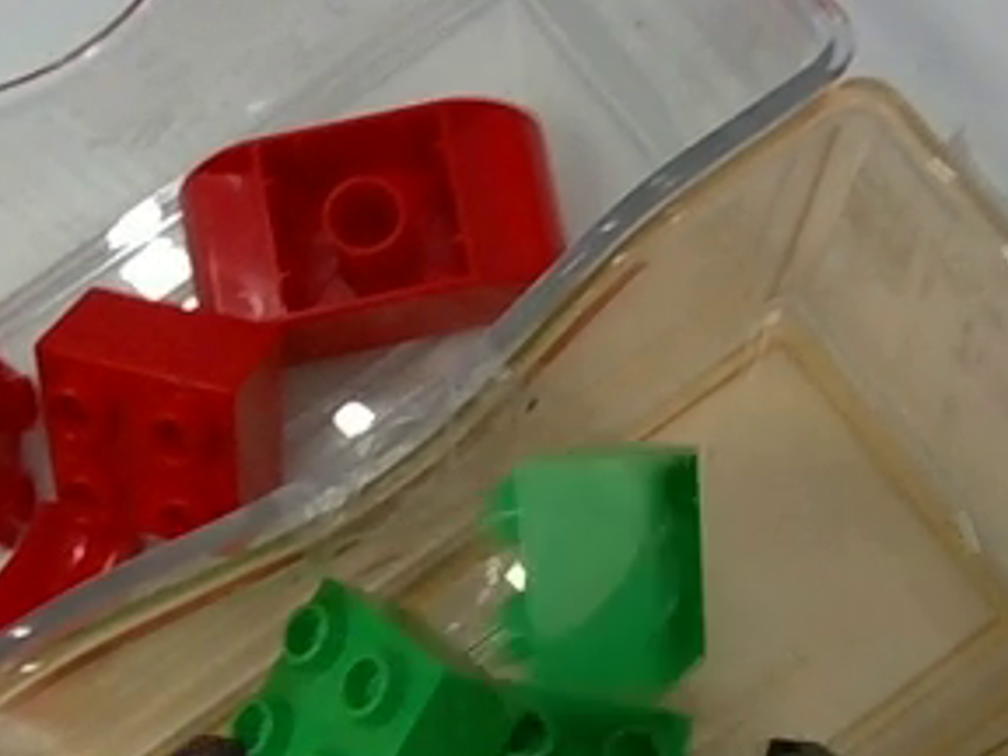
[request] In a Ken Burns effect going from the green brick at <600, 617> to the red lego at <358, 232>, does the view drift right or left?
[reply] Left.
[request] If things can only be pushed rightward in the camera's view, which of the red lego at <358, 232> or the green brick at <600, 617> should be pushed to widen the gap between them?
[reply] The green brick.
